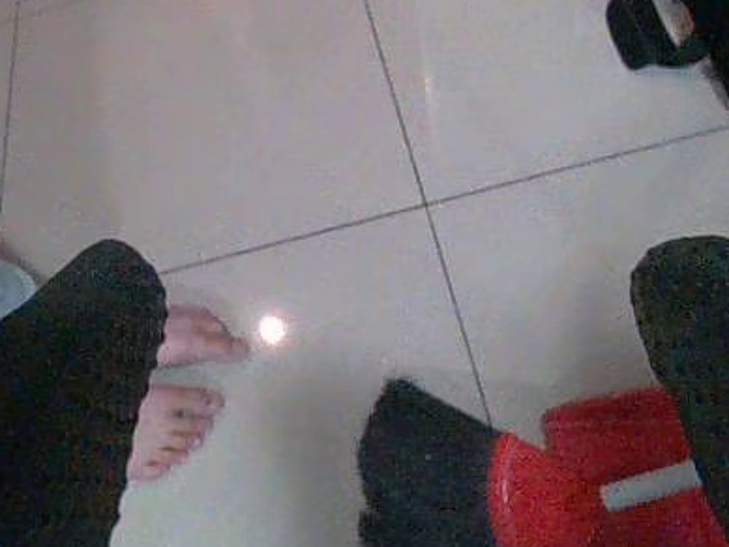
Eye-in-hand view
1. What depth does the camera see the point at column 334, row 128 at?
96.1 cm
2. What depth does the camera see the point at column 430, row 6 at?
102.3 cm
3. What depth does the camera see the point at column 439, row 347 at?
81.7 cm
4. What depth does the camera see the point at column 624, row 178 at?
86.6 cm
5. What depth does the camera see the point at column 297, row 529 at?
76.2 cm
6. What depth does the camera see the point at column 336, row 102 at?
97.8 cm
